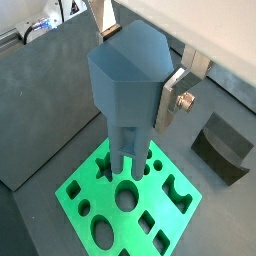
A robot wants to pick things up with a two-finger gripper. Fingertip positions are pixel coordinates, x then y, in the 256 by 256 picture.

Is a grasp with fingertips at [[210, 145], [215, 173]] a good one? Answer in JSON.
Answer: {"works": true}

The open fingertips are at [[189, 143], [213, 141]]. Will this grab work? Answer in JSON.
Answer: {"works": true}

